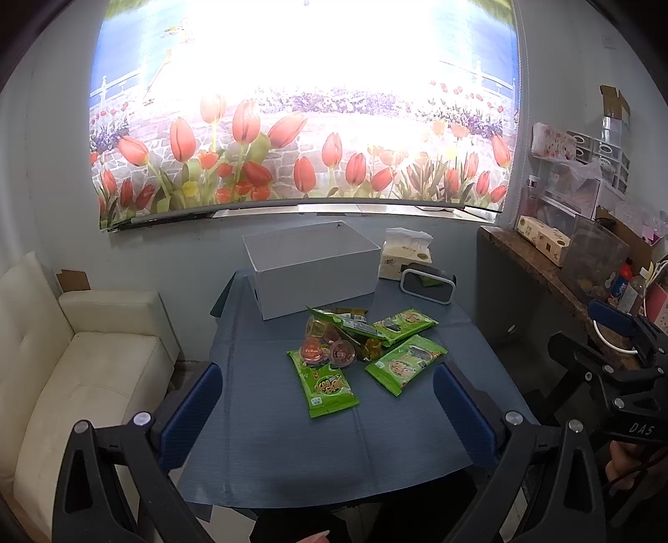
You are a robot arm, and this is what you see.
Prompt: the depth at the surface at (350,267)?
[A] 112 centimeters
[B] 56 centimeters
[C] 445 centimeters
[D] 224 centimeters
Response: [B]

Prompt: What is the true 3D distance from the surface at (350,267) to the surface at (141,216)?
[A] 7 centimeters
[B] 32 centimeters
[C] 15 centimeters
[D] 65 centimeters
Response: [D]

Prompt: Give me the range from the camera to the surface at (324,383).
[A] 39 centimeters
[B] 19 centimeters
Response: [A]

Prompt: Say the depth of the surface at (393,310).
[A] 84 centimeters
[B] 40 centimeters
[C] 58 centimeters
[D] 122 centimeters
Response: [C]

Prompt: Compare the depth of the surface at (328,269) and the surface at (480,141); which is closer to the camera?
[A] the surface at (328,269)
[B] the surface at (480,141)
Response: [A]

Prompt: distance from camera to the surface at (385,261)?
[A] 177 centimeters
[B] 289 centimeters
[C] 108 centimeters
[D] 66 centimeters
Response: [D]

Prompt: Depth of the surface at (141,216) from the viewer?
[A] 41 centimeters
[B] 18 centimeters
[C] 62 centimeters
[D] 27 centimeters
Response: [C]

